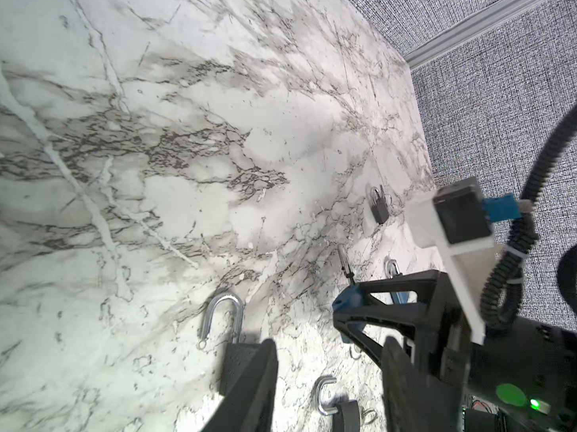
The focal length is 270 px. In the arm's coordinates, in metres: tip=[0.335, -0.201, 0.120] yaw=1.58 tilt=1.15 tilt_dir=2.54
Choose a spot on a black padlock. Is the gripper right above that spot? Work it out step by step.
Black padlock: pixel (376, 197)
Spot straight below the gripper: (176, 339)
Error right in the image ≈ 0.261 m
Error up in the image ≈ 0.168 m
Image right, in the arm's axes = (cos(yaw), sin(yaw)) = (cos(1.58), sin(1.58)) = (-0.009, 1.000)
Image up, in the arm's axes = (-sin(yaw), cos(yaw)) = (-1.000, -0.009)
Move = error right × image right + error up × image up = 0.261 × (-0.009, 1.000) + 0.168 × (-1.000, -0.009) = (-0.170, 0.259) m
Target = tip + move = (0.335, -0.201) + (-0.170, 0.259) = (0.165, 0.058) m
Length of the move = √((-0.170)² + 0.259²) = 0.310 m
Lined up (within 0.02 m)? 0.310 ≥ 0.02, so no
